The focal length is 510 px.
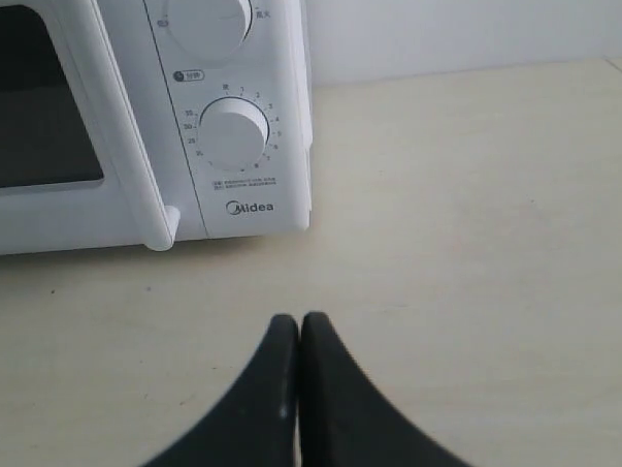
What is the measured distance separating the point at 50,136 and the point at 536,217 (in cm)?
37.0

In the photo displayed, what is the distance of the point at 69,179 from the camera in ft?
1.204

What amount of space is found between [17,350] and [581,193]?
45.2 cm

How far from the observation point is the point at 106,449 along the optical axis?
11.44 inches

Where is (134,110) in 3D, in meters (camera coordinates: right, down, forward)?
(-0.116, -0.081, 0.332)

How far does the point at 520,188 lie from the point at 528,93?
0.203 m

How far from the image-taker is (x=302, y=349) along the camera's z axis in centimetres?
9.8

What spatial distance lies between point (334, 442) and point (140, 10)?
11.25 inches

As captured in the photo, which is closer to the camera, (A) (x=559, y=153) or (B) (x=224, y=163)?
(B) (x=224, y=163)

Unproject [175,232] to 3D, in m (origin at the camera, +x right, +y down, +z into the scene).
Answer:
(-0.100, 0.000, 0.377)

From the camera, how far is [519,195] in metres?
0.440

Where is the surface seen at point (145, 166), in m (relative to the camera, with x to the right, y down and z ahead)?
(-0.108, -0.044, 0.331)

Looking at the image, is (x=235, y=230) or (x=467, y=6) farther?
(x=467, y=6)

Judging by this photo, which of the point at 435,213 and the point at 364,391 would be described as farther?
the point at 435,213

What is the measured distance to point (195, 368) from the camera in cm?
32.8

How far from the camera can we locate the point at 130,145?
316mm

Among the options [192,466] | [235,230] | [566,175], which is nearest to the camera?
[192,466]

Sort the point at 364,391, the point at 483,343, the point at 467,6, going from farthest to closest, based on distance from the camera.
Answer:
the point at 467,6, the point at 483,343, the point at 364,391

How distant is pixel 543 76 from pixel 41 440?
631 millimetres

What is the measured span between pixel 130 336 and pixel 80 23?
0.667 ft

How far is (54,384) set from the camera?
32.9 cm

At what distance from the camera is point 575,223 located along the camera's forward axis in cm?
40.6

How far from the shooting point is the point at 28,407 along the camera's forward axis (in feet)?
1.040
